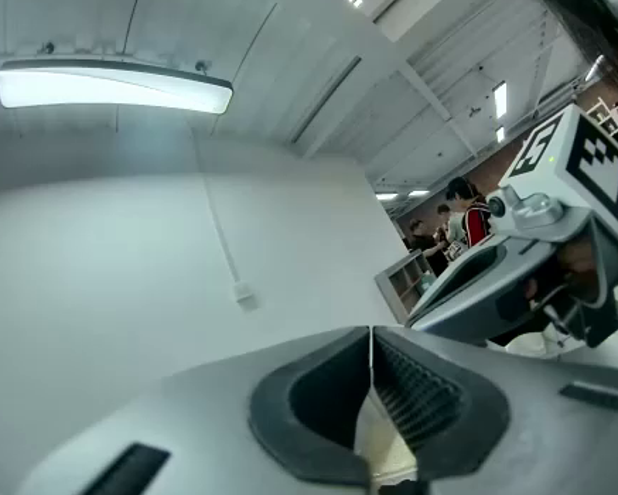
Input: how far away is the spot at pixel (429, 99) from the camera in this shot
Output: The camera is 1.79 meters from the spot at pixel (429, 99).
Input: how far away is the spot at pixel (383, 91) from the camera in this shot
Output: The camera is 1.77 meters from the spot at pixel (383, 91).
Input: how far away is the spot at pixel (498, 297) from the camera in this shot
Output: The camera is 0.09 meters from the spot at pixel (498, 297).
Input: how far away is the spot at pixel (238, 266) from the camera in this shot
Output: The camera is 1.36 meters from the spot at pixel (238, 266).
